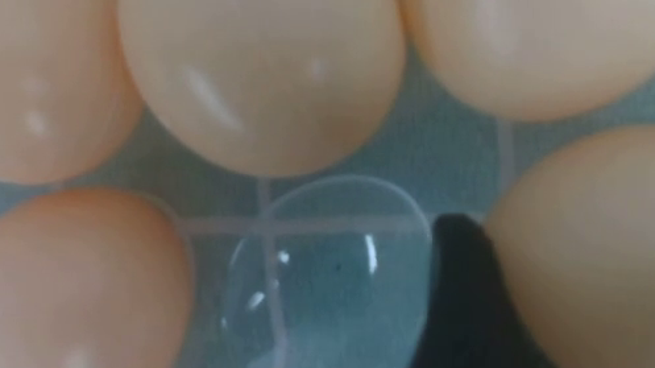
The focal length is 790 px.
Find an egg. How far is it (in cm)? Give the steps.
Pixel: (262, 37)
Edges: (125, 47), (397, 4)
Apparent span = √((397 − 125)² + (47 − 4)²) = 275 px
Physical span ≈ 4.1 cm
Distance from the camera = focal length × physical span ÷ apparent span = 790 × 4.1 ÷ 275 = 11.8 cm
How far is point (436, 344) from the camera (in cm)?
7.9
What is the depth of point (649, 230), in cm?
10.6
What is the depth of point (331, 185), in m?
0.154
